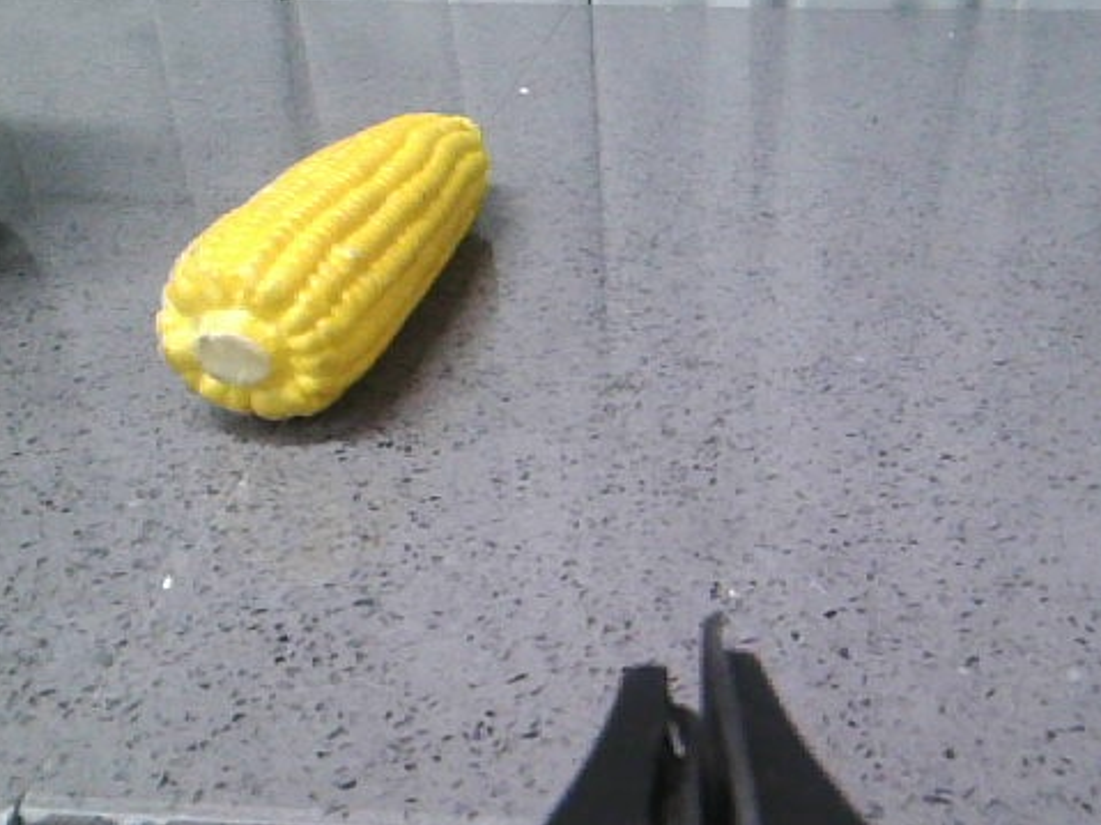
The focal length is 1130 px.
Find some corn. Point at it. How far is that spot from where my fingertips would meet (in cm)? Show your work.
Where the fingertips would meet: pixel (702, 748), depth ≈ 11.7 cm
Corn: pixel (295, 290), depth ≈ 26.7 cm
Ahead = object depth − fingertip depth = 26.7 − 11.7 = 15.0 cm
Right of the fingertips ≈ -9.2 cm
Down from the fingertips ≈ -6.6 cm
Straight-line distance = √(ahead² + right² + down²) = √(15.0² + (-9.2)² + (-6.6)²) = 18.8 cm
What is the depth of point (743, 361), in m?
0.317
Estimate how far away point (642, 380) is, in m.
0.307
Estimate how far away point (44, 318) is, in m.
0.340
